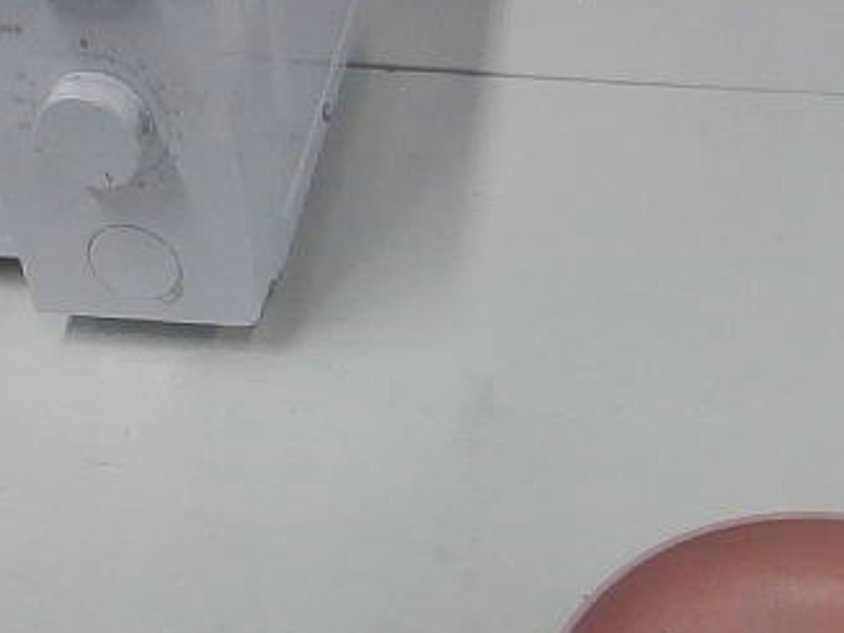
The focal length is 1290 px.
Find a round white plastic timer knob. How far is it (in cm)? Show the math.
Position in the image: (94, 130)
Edges: (65, 174), (125, 83)
Span in the image = √((125 - 65)² + (174 - 83)²) = 109 px
Actual span ≈ 3.8 cm
Depth = focal length × actual span / span in the image = 1290 × 3.8 / 109 = 45.0 cm
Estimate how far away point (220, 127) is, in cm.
45.3
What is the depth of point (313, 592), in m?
0.449
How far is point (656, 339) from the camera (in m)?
0.546
